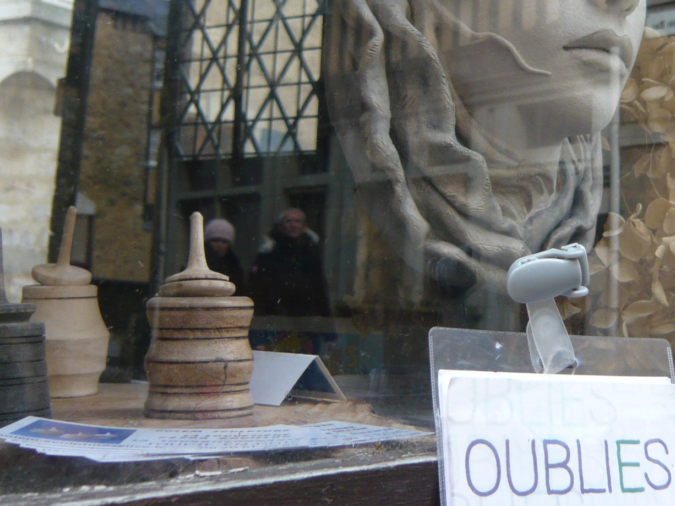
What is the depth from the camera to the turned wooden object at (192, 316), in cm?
40.0
